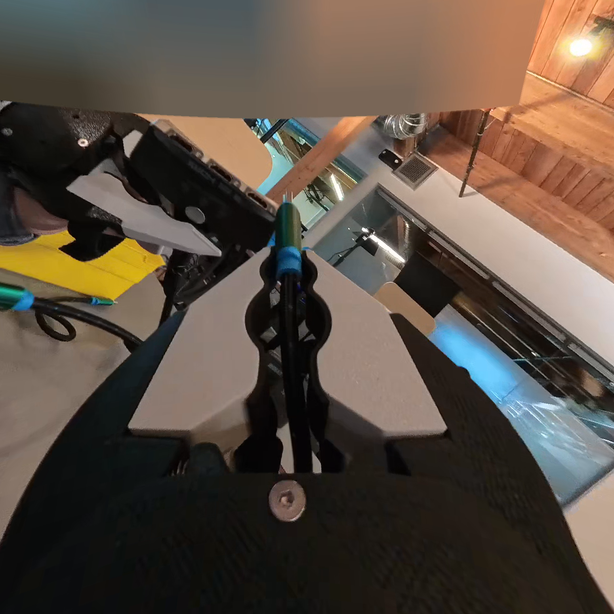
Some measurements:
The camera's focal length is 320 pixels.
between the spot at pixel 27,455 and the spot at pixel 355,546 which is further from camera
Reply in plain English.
Between the spot at pixel 27,455 and the spot at pixel 355,546, the more distant from the lens is the spot at pixel 27,455.
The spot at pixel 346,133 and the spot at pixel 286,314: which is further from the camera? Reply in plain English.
Of the spot at pixel 346,133 and the spot at pixel 286,314, the one sitting further away is the spot at pixel 346,133.
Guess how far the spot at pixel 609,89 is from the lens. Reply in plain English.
Relative to the camera, the spot at pixel 609,89 sits at a depth of 2.33 meters.
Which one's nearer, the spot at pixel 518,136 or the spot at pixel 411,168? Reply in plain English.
Out of the spot at pixel 518,136 and the spot at pixel 411,168, closest to the camera is the spot at pixel 518,136.
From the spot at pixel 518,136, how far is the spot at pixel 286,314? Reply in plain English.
The 3D distance between the spot at pixel 518,136 and the spot at pixel 286,314 comes to 4.21 meters.
